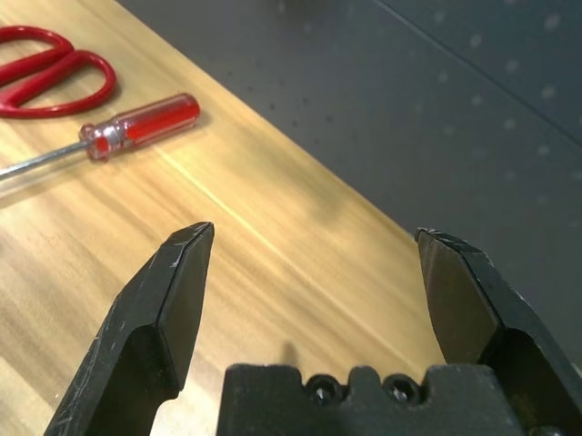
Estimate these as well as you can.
The screwdriver at pixel <137, 128> sits 9.7in from the camera.
From where the picture was taken, the spot at <135, 94> is about 11.3in away.
In the comparison between the spot at <398, 275> and the spot at <519, 320>, the closer to the camera is the spot at <519, 320>.
The camera is separated from the spot at <185, 247> by 4.1in.
